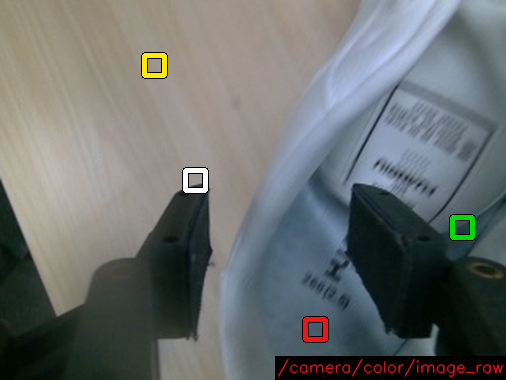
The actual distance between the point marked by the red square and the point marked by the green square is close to 92 millimetres.
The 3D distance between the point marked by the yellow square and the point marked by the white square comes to 71 millimetres.
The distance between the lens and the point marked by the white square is 197 millimetres.
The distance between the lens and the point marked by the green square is 172 millimetres.
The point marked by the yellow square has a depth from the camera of 200 millimetres.
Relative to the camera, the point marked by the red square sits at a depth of 184 millimetres.
